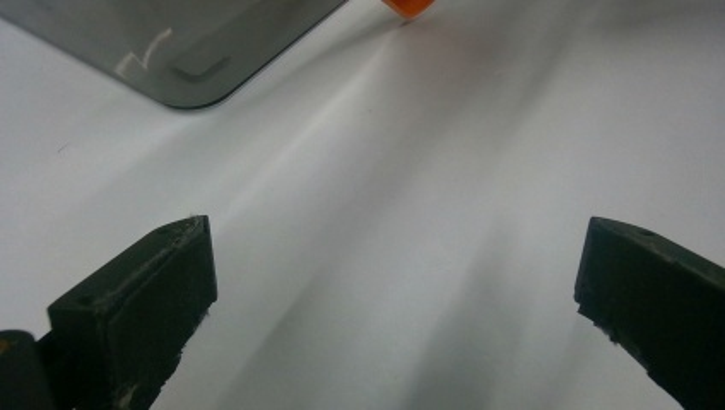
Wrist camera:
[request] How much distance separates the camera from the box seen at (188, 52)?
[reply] 7.5 in
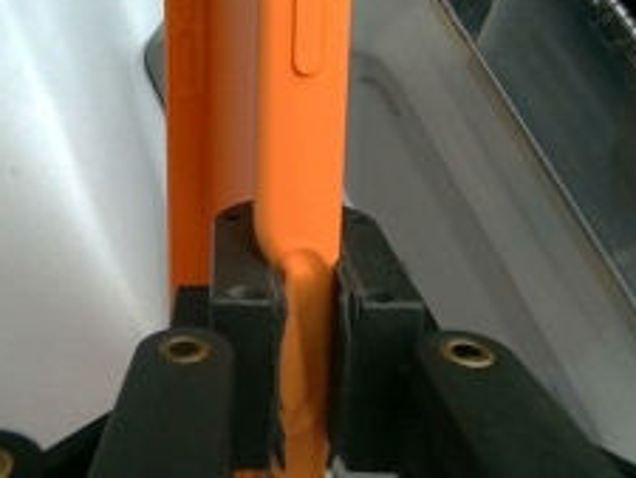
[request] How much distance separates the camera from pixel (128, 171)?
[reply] 7.2 in
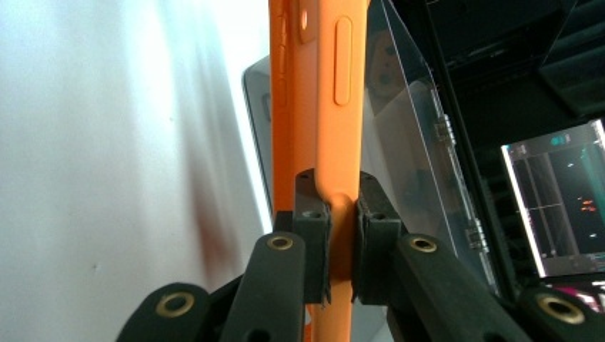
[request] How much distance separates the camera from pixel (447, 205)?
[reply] 11.9 in
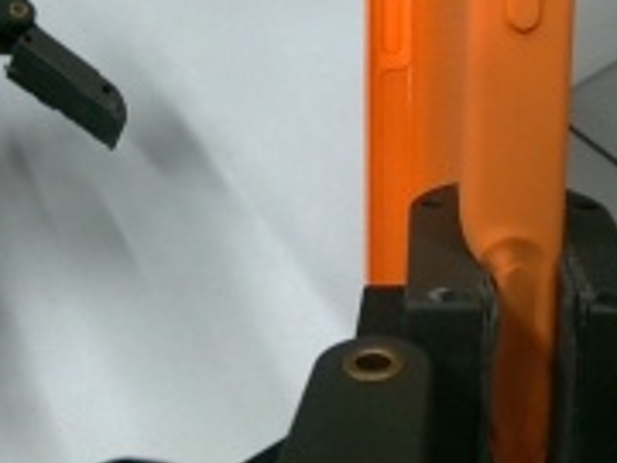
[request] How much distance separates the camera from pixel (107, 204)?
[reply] 11.6 in
